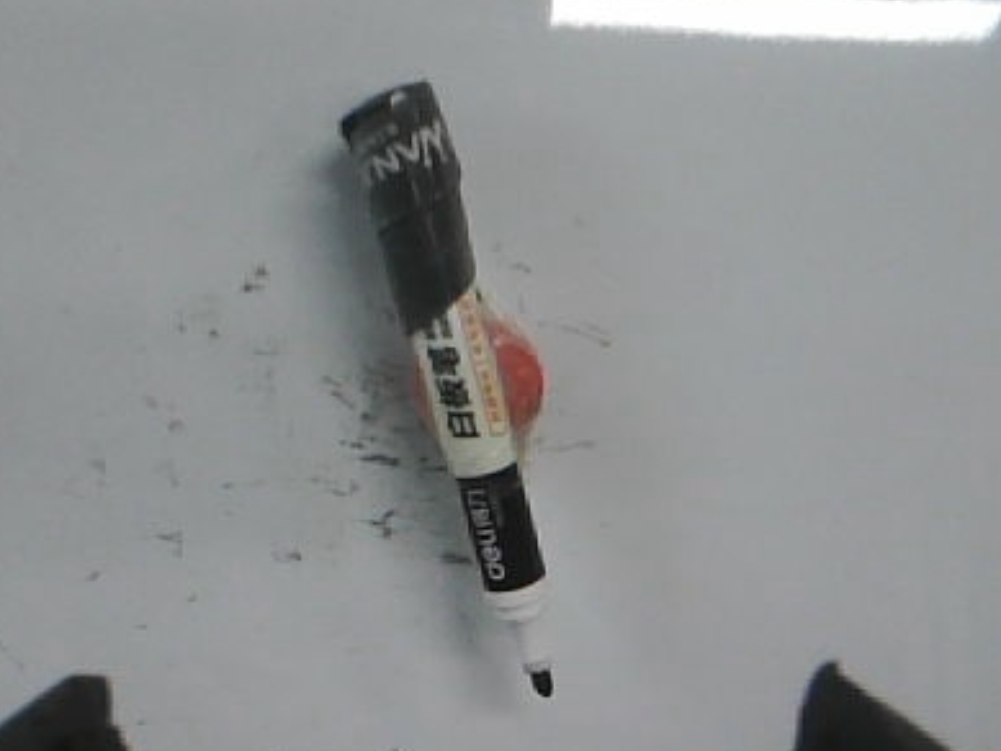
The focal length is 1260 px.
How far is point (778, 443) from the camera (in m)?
0.295
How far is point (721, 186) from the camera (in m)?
0.275
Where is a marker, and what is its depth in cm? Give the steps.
Pixel: (400, 140)
Opposite edges: (383, 94), (542, 605)
Apparent span = sqrt((542 - 383)^2 + (605 - 94)^2) = 535 px
Actual span: about 11.2 cm
Distance from the camera = focal length * actual span / apparent span = 1260 * 11.2 / 535 = 26.4 cm
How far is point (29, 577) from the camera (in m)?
0.303
